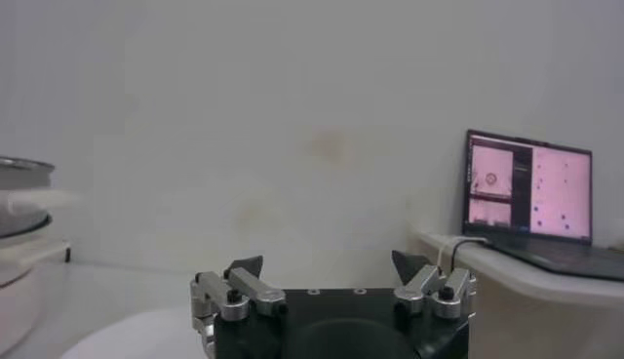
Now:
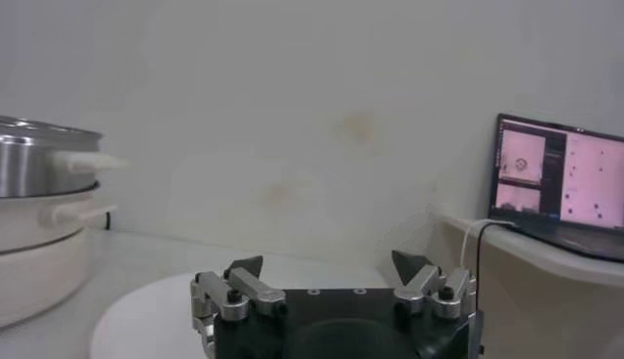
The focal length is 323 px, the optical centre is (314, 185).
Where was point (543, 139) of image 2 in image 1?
[511, 153]
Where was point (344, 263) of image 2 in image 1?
[321, 285]
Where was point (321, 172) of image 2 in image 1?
[294, 193]
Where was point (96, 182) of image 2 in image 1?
[47, 218]
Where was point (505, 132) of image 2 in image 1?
[475, 147]
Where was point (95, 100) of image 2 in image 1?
[53, 126]
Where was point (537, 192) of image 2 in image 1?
[508, 206]
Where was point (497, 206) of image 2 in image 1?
[470, 221]
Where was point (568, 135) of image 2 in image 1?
[534, 149]
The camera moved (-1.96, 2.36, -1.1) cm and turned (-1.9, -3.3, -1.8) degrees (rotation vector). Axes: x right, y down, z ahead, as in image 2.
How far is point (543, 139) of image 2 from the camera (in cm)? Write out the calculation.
In image 1: (511, 153)
Lens distortion: small
Corrected for the turn = (511, 153) rotated by (1.9, 3.3, 1.8) degrees = (539, 147)
Shift in y = 147 - 139 = 8 px, too small to triangulate
Estimated depth ≈ 77.6 cm
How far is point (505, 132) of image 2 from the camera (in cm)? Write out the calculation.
In image 1: (475, 147)
Lens distortion: small
Corrected for the turn = (475, 147) rotated by (1.9, 3.3, 1.8) degrees = (501, 140)
Shift in y = 140 - 132 = 8 px, too small to triangulate
Estimated depth ≈ 77.0 cm
